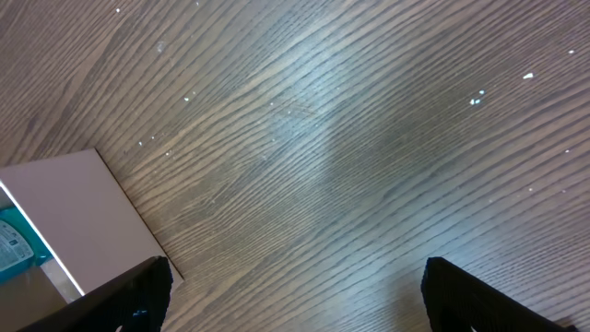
**Question:** What forward advance puts the fingertips level with the blue Listerine bottle at pixel 25,253 (millimetres)?
**Answer:** about 185 millimeters

**Question:** need to line the fingers up with the blue Listerine bottle at pixel 25,253, which way, left or right?
**Answer:** left

